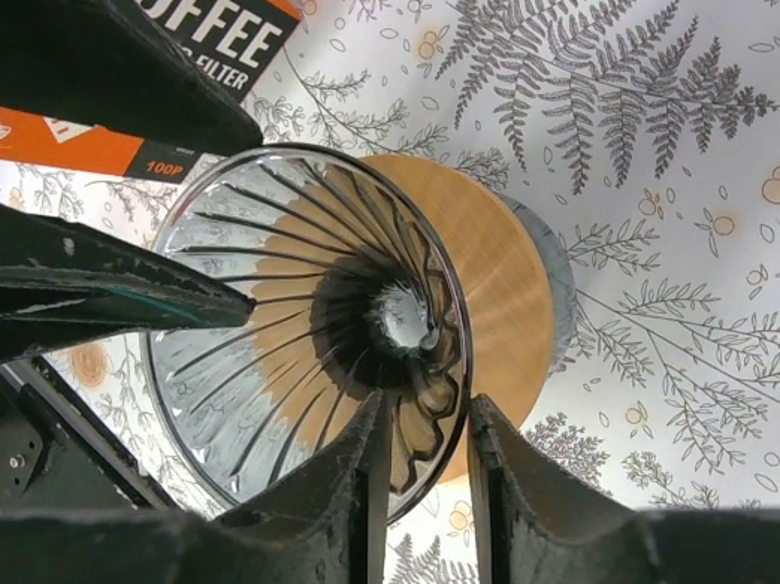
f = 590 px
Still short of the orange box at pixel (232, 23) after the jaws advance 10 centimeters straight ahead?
yes
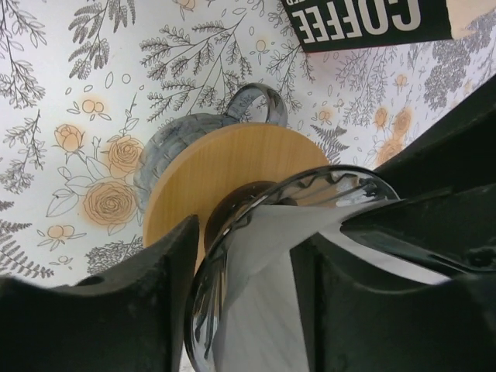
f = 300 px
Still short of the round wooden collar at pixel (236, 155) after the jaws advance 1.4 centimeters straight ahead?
yes
